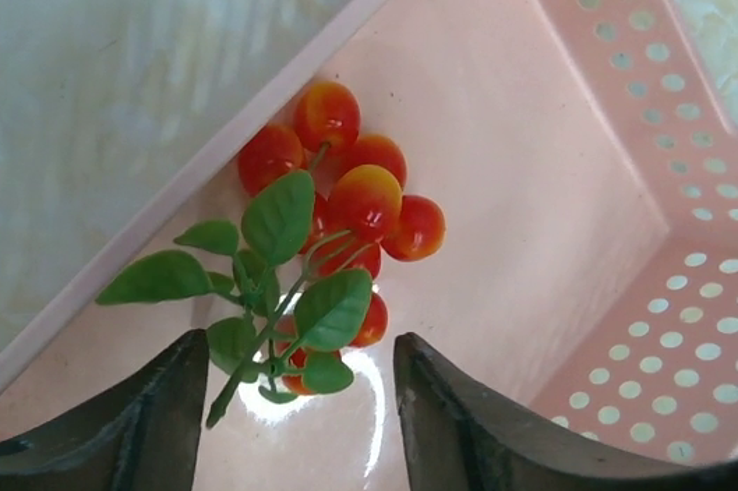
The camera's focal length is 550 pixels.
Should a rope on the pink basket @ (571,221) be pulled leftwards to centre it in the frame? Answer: yes
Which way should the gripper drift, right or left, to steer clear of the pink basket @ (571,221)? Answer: left
